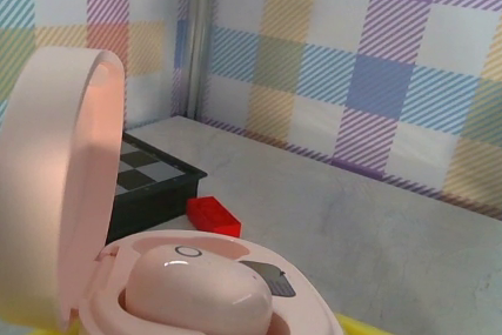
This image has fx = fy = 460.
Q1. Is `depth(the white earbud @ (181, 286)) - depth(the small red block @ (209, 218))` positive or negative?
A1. Negative.

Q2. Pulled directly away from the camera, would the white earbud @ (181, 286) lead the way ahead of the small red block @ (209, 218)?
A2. No.

